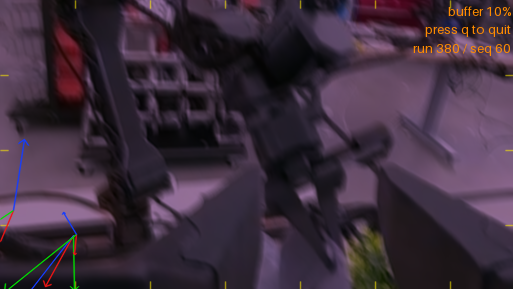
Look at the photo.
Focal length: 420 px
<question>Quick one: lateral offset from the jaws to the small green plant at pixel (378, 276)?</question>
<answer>right 10.9 cm</answer>
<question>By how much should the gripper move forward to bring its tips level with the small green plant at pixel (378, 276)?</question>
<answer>29.4 cm</answer>
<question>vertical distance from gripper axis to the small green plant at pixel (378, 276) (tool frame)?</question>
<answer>down 29.7 cm</answer>
